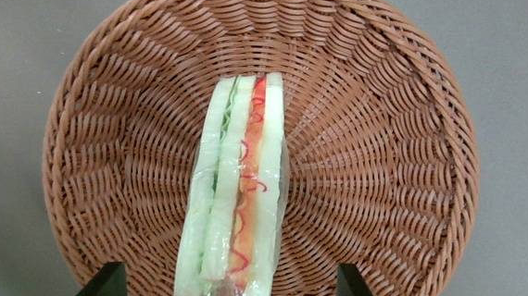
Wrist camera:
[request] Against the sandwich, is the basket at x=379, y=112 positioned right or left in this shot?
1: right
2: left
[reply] 1: right
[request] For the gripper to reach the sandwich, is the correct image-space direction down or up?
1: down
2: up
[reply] 2: up
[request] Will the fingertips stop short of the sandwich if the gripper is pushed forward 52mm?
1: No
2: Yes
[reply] 1: No
